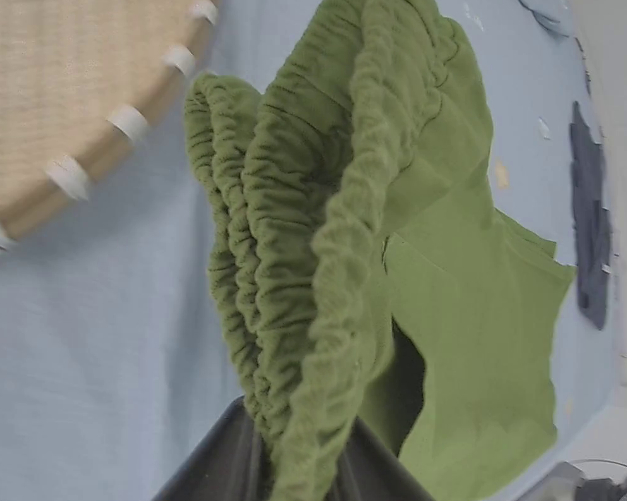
The depth at the spot at (199, 405) is 6.7 inches.
The range from the camera to the spot at (51, 11) is 4.8 inches.
The estimated distance from the spot at (103, 457) to the spot at (51, 11) is 9.9 inches.
The distance from the camera to the spot at (83, 131) is 5.2 inches.
The distance from the camera to the spot at (103, 457) is 5.4 inches.
